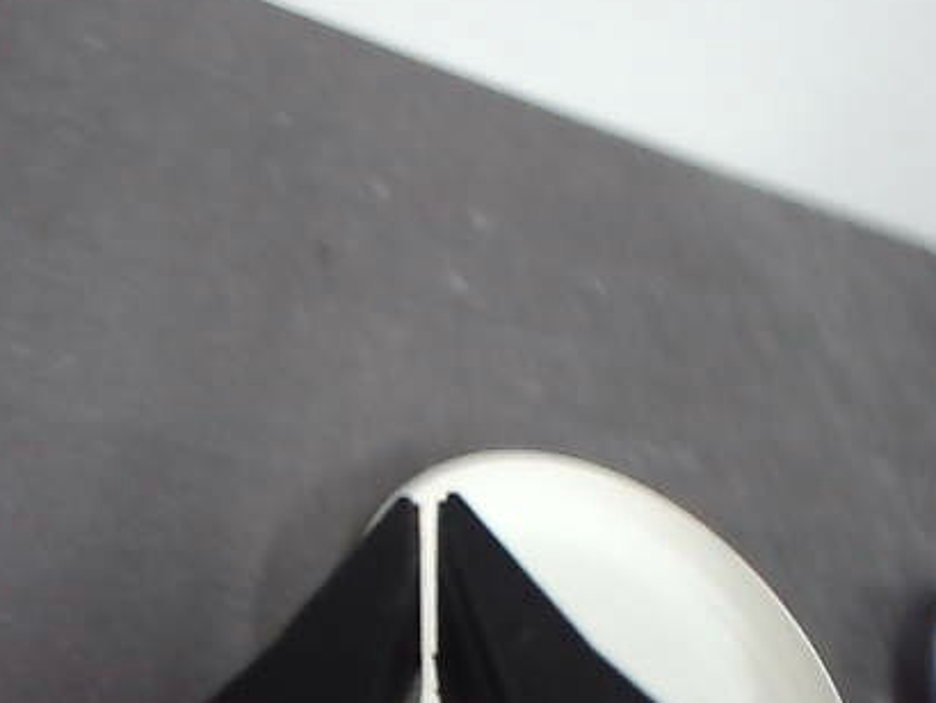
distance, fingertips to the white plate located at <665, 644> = 33.3 cm
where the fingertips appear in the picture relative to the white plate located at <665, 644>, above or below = above
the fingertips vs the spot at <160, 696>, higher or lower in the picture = higher
